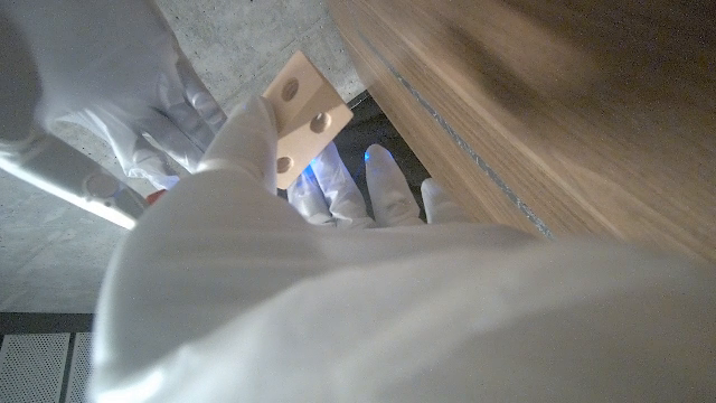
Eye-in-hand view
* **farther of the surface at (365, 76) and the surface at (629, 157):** surface at (365, 76)
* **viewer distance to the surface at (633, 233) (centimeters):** 15
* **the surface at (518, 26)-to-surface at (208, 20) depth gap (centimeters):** 43
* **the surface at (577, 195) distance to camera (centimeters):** 17
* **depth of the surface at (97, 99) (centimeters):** 16
